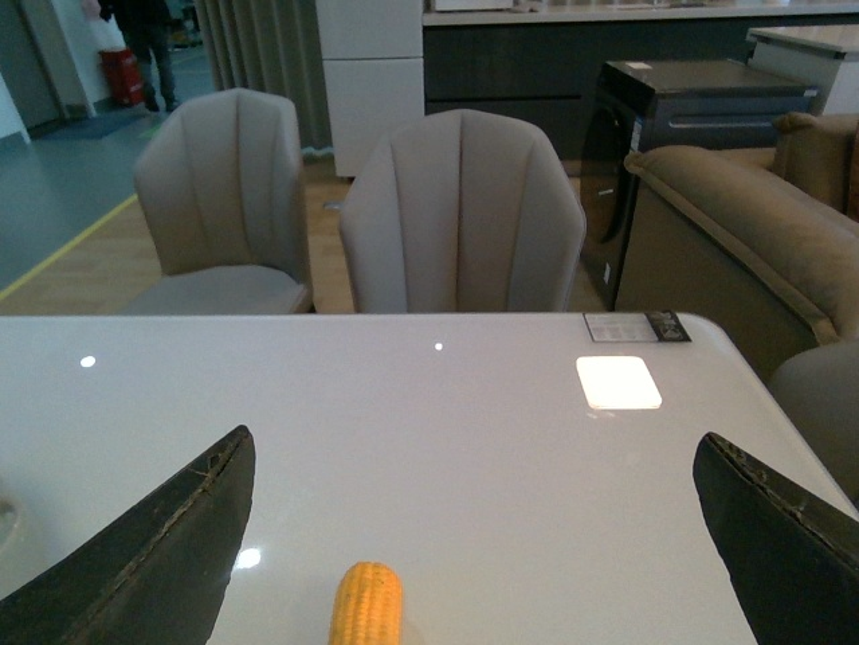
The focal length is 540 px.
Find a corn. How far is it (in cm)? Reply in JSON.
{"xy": [365, 606], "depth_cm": 36.4}
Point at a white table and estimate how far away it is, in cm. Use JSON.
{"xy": [510, 458], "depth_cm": 56.7}
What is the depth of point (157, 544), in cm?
7.0
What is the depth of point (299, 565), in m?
0.45
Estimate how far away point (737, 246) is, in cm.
120.5
